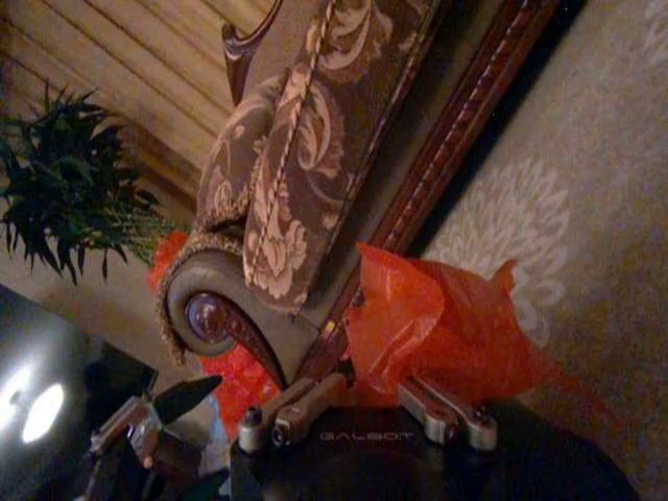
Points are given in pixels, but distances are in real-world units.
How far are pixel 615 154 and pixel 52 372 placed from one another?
8.594ft

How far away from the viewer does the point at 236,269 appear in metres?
0.964

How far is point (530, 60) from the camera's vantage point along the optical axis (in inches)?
30.67

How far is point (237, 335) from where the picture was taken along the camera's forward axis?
102.5cm

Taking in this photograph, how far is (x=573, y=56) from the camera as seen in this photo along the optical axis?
64.8 centimetres

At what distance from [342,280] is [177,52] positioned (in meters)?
1.958

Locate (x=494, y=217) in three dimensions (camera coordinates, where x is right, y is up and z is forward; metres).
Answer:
(0.327, 0.062, 0.705)

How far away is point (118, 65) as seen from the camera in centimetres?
226.5

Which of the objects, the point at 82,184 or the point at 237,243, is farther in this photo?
the point at 82,184

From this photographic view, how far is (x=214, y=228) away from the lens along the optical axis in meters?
0.980

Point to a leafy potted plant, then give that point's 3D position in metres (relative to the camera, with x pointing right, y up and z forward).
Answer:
[74,188], at (-1.444, 0.284, 1.843)

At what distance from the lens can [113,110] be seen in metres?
2.368

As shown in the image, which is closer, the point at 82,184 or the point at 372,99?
the point at 372,99

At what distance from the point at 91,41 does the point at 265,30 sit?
1.519m

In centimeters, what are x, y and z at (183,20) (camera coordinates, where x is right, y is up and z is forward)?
(-97.8, 112.5, 212.8)

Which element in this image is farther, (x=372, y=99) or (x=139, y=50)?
(x=139, y=50)

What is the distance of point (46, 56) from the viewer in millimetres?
2315

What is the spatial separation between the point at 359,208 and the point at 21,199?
2.049 m
